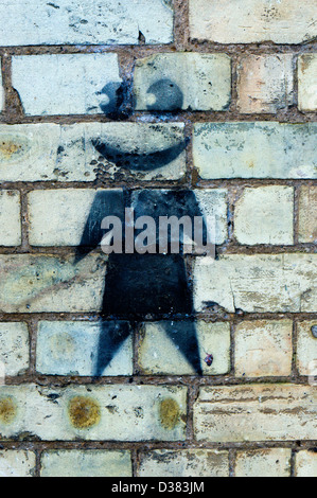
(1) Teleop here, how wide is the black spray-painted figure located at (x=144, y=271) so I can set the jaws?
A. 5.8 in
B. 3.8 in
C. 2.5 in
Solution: A
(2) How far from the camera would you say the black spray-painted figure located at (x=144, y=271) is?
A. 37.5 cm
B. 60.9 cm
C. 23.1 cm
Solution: B
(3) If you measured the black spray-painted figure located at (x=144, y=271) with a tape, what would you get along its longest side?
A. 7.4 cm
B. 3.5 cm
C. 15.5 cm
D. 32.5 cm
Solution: D
